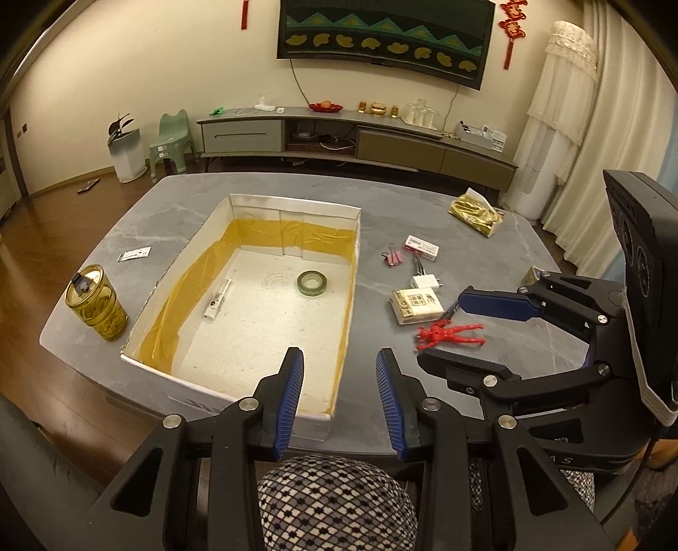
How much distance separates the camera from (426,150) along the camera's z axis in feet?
4.763

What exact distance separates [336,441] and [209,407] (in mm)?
151

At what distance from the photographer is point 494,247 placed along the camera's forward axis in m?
0.572

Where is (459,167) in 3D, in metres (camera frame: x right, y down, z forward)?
(0.825, -0.817, 1.501)

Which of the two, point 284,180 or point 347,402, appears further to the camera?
point 284,180

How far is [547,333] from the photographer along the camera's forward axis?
1.323 ft

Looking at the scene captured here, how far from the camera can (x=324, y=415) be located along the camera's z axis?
185mm

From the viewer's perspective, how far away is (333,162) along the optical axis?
5.902ft

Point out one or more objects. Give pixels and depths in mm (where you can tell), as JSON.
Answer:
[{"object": "white card", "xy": [134, 254], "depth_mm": 447}, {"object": "green tape roll", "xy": [312, 283], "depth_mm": 433}, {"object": "yellow jar", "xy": [96, 303]}, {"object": "small white tube", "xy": [217, 299], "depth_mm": 382}, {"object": "tabletop", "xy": [500, 254], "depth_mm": 556}, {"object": "white box", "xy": [355, 237]}]

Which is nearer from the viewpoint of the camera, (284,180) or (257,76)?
(284,180)

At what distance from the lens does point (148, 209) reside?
1.864 ft

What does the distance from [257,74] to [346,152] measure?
94.2 cm

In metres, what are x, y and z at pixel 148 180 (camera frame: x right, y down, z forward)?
(-1.636, -0.917, 1.662)

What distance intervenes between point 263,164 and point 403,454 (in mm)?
2092

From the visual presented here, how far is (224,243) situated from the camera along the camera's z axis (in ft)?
1.330

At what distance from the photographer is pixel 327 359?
34.7 centimetres

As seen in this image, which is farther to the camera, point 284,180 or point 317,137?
point 317,137

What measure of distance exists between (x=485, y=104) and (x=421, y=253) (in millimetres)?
1852
